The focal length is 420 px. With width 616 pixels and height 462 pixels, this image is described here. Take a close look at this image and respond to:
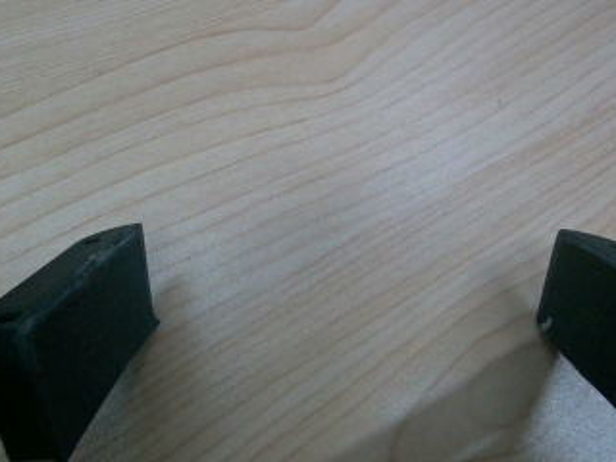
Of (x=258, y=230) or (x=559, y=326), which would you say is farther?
(x=258, y=230)

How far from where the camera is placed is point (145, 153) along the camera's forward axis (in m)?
0.117

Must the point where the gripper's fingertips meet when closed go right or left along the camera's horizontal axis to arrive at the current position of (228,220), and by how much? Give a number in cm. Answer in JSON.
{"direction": "left", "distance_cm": 3.0}

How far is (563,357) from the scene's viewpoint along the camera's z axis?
0.311ft

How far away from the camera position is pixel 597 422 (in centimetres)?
8.9

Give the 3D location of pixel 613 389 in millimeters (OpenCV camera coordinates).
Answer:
(53, 27, 72)

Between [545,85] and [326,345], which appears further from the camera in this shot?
[545,85]

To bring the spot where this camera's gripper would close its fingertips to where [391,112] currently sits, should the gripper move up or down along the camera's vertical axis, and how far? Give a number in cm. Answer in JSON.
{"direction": "up", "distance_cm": 4.3}

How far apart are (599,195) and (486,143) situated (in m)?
0.033

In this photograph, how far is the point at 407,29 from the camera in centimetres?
13.9

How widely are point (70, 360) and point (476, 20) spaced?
153 millimetres

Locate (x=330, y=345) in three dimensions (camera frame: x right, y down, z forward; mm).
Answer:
(5, 26, 95)

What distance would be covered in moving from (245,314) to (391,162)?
57 mm

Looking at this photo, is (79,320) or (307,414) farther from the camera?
(307,414)

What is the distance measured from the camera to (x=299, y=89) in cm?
12.7

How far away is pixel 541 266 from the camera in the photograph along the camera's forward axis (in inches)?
4.11

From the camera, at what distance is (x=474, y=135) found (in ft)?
0.398

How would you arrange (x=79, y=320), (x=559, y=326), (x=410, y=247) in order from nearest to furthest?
(x=79, y=320)
(x=559, y=326)
(x=410, y=247)

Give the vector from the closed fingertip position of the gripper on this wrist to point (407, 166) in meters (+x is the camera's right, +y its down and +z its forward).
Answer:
(0.018, -0.025, 0.003)

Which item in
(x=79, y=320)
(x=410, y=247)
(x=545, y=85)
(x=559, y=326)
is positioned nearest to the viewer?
(x=79, y=320)

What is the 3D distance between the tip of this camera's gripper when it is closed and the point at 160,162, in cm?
5.7

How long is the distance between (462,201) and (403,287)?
0.030 metres

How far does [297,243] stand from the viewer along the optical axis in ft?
0.347

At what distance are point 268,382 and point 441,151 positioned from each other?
78mm

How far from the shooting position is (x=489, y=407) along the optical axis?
3.55 inches

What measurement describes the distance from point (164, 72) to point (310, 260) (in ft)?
0.253

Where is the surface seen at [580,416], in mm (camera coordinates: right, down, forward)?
(59, 40, 90)
